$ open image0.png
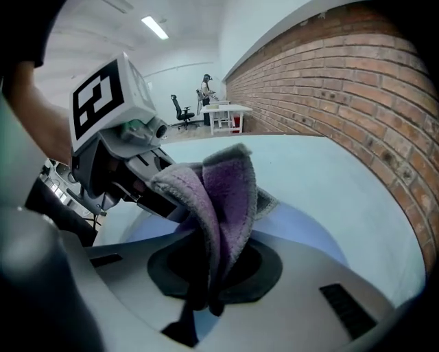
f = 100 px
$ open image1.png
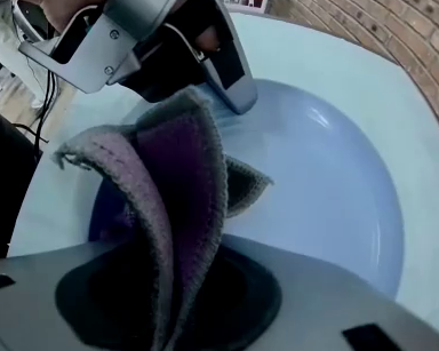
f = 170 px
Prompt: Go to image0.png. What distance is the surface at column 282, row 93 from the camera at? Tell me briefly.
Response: Approximately 612 mm.

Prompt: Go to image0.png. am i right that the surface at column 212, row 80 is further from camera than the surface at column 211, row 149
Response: yes

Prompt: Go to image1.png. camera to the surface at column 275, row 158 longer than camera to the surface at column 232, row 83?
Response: yes

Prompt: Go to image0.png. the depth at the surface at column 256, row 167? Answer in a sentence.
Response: The surface at column 256, row 167 sits about 221 mm away.

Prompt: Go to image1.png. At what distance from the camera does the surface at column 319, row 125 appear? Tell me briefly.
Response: Around 166 mm.

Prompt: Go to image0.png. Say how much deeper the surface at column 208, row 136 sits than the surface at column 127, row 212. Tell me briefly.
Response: by 228 mm

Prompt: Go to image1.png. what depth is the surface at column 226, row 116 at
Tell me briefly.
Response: 150 mm or so.

